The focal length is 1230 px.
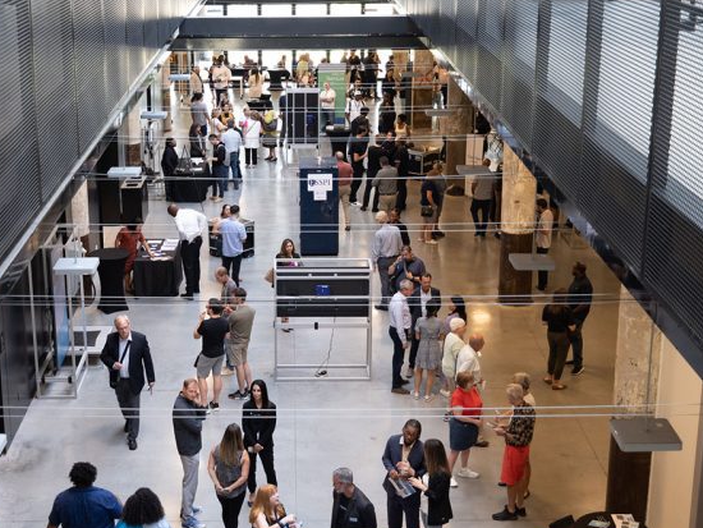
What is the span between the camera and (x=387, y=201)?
72.0ft

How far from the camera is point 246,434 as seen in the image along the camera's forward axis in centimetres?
1289

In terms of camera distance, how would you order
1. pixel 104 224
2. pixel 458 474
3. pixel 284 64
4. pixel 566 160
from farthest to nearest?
pixel 284 64
pixel 104 224
pixel 458 474
pixel 566 160

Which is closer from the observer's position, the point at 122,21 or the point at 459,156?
the point at 122,21

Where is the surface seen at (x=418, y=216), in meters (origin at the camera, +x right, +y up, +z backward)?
(1.32, 0.94, -24.52)

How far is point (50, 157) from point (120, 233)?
11.6 metres

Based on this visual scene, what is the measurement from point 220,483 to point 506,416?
11.5 feet

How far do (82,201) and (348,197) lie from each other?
6.90 m

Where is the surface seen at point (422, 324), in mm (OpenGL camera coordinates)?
(854, -730, -15043)

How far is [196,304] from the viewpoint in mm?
19438

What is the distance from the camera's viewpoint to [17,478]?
13.9 meters

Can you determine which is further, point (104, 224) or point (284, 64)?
point (284, 64)

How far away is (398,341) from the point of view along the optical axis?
15546 mm

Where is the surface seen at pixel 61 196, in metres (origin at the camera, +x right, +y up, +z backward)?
(-2.14, 0.50, -8.92)

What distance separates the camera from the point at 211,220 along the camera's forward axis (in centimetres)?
2313

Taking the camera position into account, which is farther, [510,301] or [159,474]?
[510,301]

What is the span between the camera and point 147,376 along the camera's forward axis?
1443 centimetres

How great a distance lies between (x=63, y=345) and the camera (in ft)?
56.4

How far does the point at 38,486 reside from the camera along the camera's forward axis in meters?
13.6

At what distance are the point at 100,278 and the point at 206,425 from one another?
4895mm

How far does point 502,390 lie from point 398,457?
15.2ft

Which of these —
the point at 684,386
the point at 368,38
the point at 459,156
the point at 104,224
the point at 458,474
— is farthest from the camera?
the point at 459,156

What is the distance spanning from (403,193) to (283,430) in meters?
10.3
